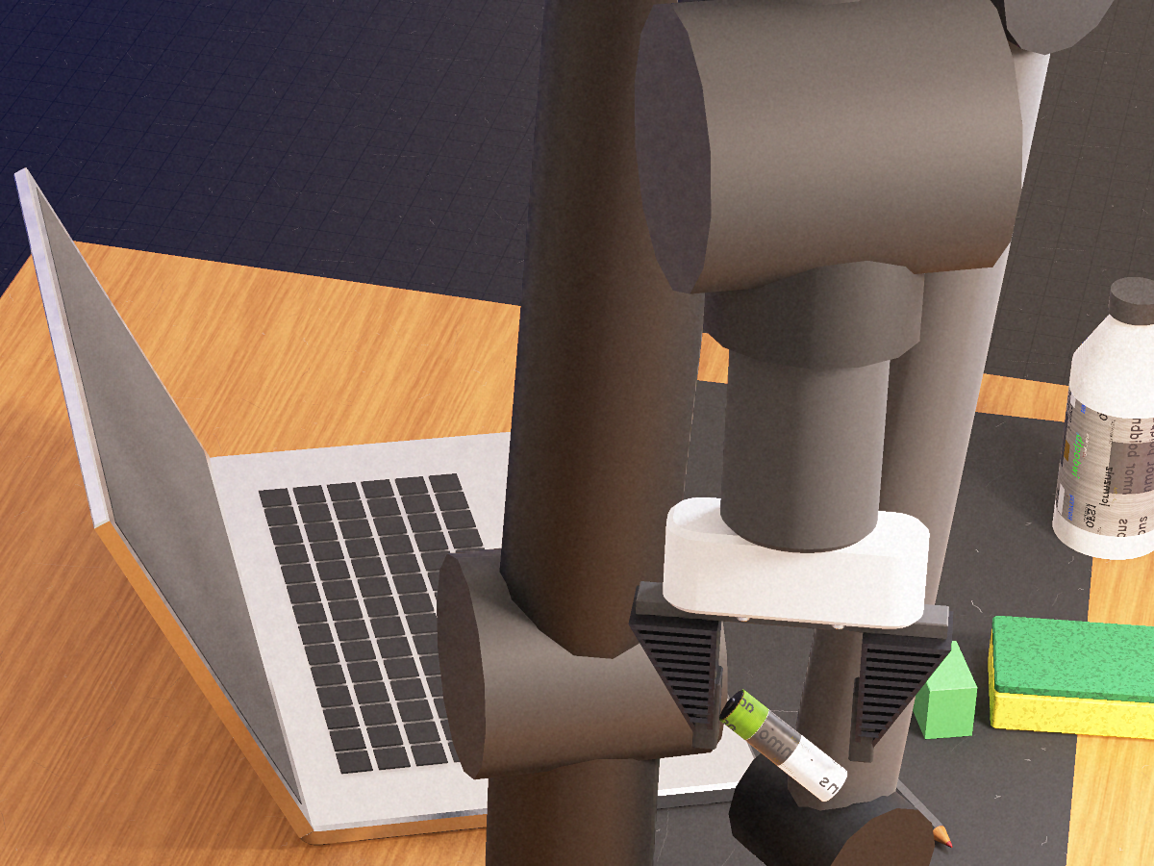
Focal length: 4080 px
What's the distance from my viewpoint to the block near 947,700?
about 6.8 feet

Do you think the battery near 783,746 or the bottle near 1111,433 is closer to the camera?
the battery

Check whether the distance from the camera to the surface at 1132,816 exceeds 11 feet. Answer yes or no.
no

